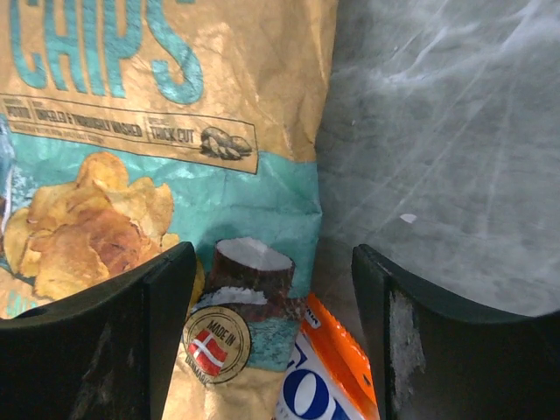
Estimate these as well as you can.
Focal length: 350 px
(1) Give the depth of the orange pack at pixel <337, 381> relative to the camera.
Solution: 0.151 m
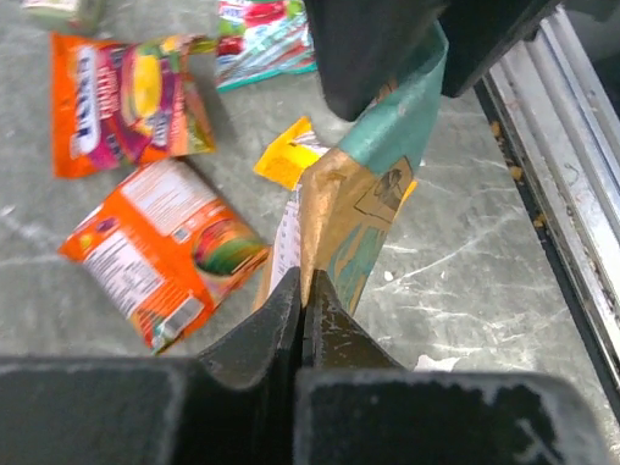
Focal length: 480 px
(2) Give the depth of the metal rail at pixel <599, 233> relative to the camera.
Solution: 0.401 m
